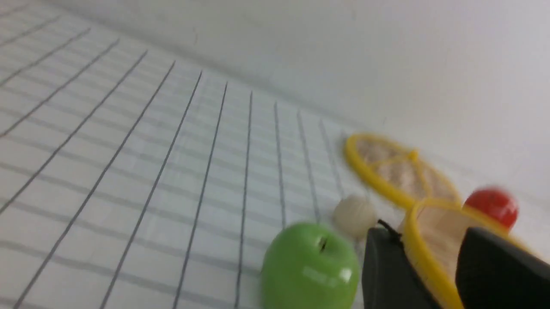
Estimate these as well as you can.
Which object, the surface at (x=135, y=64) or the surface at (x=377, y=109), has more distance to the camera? The surface at (x=377, y=109)
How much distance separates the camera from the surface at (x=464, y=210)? 504 millimetres
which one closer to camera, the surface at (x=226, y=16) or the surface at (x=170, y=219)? The surface at (x=170, y=219)
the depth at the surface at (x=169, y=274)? 305 millimetres
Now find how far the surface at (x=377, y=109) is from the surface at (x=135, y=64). 440 millimetres
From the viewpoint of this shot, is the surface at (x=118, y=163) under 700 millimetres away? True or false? True
